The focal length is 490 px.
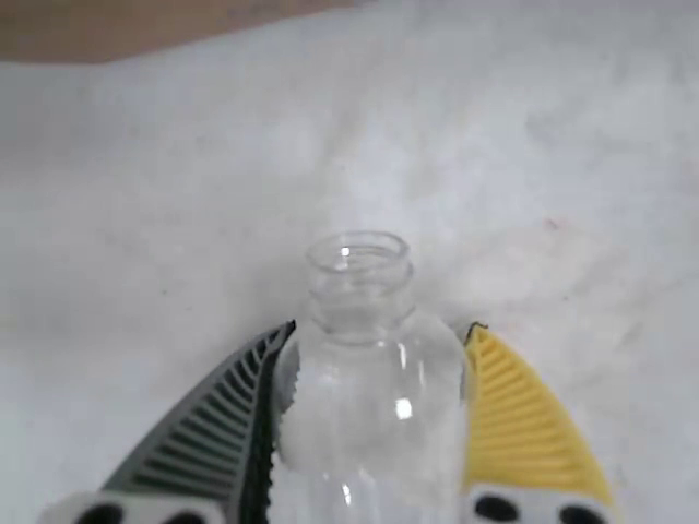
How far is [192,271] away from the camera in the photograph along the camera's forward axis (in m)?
0.138

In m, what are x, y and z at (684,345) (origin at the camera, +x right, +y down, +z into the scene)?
(0.094, 0.023, 0.139)

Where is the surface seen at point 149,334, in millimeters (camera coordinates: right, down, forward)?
(-59, 21, 144)

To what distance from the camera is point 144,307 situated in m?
0.141

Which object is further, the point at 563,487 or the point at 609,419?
the point at 609,419

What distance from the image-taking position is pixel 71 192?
13.4cm

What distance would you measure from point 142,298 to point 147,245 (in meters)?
0.016

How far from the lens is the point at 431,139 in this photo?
0.126 meters

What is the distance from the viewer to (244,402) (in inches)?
4.92

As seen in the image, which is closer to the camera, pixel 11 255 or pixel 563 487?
pixel 563 487

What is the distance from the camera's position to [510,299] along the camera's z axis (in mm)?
137

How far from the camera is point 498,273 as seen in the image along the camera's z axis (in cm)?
13.5

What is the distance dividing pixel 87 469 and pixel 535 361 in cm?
14.1

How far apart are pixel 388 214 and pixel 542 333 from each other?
0.182 feet

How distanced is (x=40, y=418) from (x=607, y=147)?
0.591 feet

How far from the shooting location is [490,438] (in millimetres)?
114

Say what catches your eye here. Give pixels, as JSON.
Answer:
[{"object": "clear bottle", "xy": [366, 394]}]
